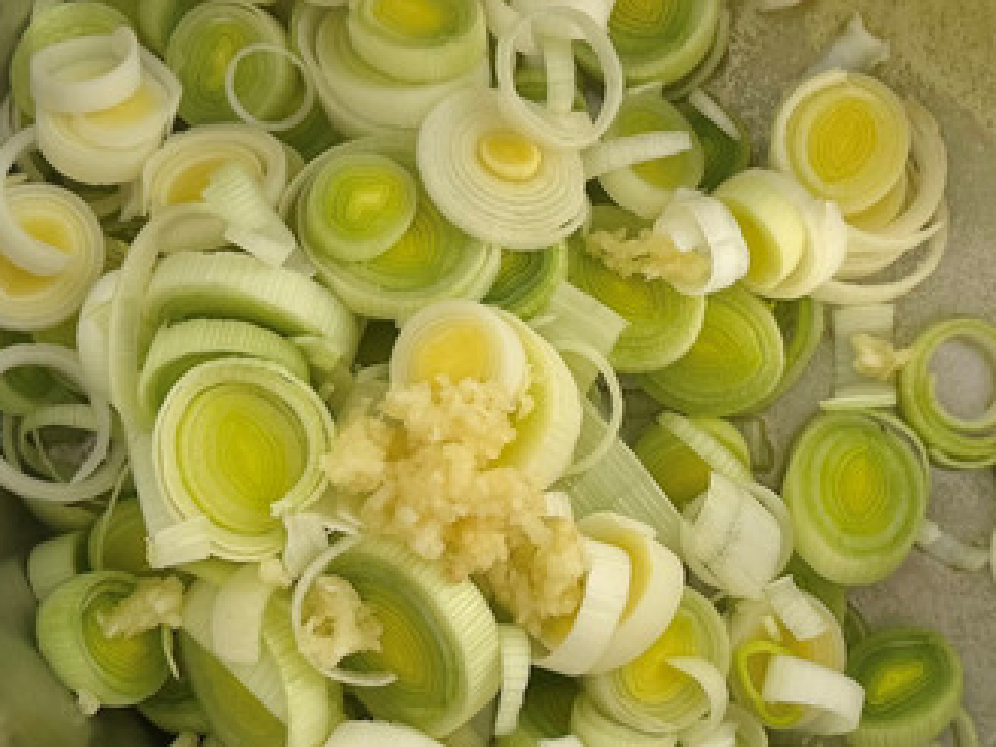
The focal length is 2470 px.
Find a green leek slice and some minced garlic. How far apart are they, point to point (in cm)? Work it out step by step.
Green leek slice: at (253, 302), depth ~ 43.7 cm
Minced garlic: at (460, 493), depth ~ 41.4 cm
Difference in the image plane ~ 4.9 cm
Depth difference = 43.7 - 41.4 = 2.3 cm
Straight-line distance = sqrt(difference in the image plane**2 + depth difference**2) = sqrt(4.9**2 + 2.3**2) = 5.4 cm
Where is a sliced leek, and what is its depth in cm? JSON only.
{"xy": [420, 639], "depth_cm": 43.3}
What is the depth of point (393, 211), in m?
0.45
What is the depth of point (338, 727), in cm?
43.8
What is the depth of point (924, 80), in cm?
49.8
